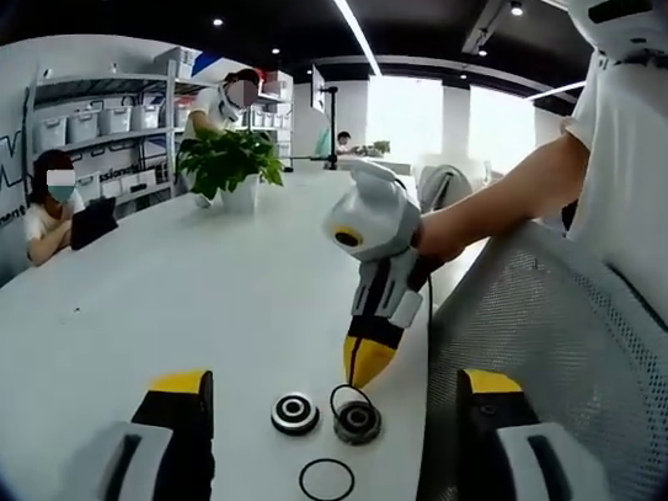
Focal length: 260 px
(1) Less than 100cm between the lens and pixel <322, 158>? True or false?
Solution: False.
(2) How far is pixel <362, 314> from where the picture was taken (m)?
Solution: 0.245m.
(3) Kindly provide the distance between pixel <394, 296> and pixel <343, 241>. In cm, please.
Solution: 7.0cm.
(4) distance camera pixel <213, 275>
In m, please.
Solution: 0.459m.
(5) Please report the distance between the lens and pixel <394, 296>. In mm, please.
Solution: 214mm.
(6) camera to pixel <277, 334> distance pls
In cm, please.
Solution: 32.2cm.
